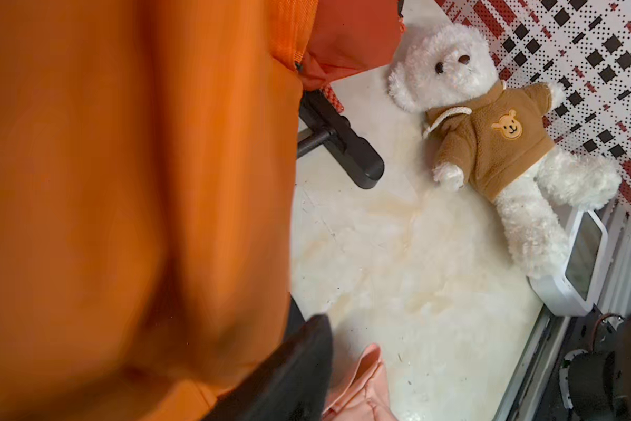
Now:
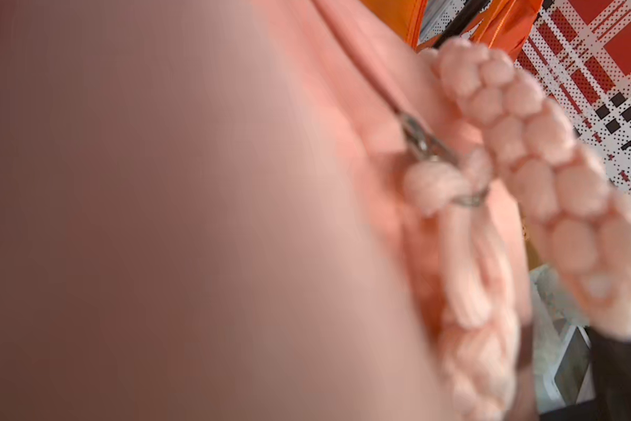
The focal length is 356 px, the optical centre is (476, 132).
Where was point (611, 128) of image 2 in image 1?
out of view
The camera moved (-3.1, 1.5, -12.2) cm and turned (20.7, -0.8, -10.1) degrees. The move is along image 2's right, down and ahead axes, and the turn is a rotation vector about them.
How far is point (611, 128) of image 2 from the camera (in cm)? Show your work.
Same point in image 1: out of view, so can't triangulate
Depth ≈ 64.2 cm
